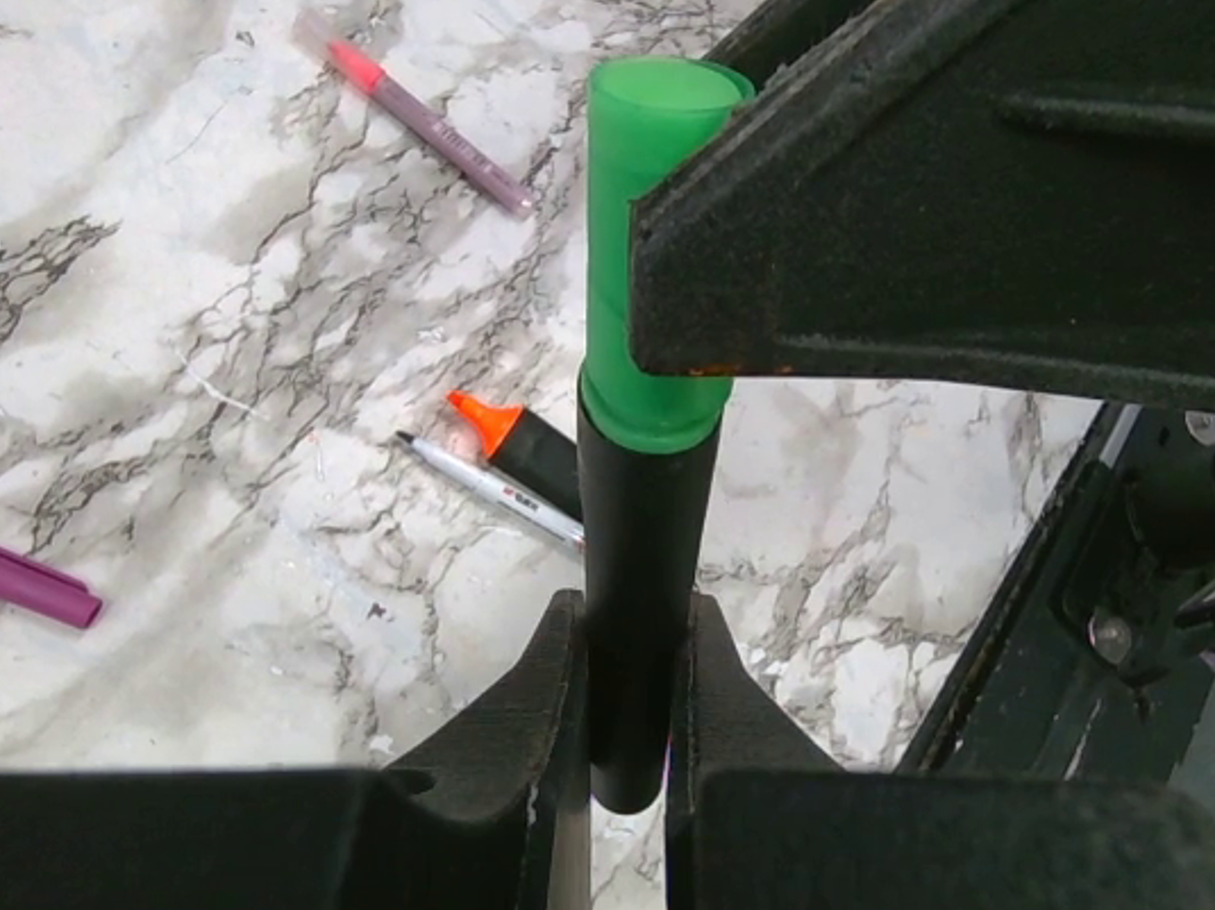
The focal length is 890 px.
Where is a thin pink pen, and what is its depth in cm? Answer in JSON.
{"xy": [416, 110], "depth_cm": 37.7}
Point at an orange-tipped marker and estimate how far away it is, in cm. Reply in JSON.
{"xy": [518, 441], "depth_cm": 34.8}
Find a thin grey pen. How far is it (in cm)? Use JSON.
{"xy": [484, 491], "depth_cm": 34.7}
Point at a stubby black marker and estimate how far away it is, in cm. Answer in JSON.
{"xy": [639, 514], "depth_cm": 10.1}
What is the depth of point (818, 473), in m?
0.429
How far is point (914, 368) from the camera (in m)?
0.082
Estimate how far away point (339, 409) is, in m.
0.337
